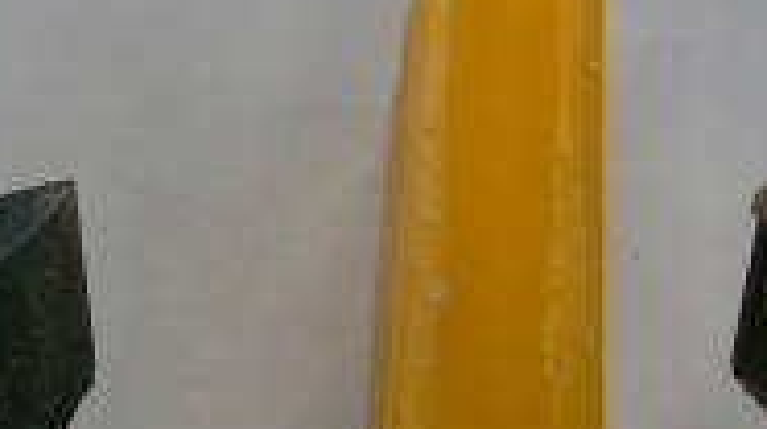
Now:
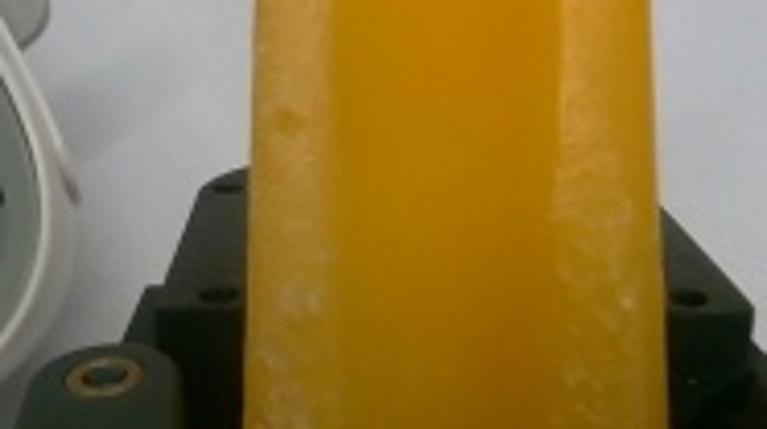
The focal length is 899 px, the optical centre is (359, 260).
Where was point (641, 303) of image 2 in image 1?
moved
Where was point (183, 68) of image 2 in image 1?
out of view
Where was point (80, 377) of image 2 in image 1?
on the gripper
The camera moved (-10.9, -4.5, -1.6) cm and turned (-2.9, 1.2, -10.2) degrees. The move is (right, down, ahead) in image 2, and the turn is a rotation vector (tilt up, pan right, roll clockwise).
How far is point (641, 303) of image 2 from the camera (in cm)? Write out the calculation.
Same point in image 1: it moved, so can't triangulate
Depth by eye ≈ 7.2 cm
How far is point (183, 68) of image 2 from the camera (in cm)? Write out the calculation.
Same point in image 1: out of view, so can't triangulate
Depth by eye ≈ 21.4 cm
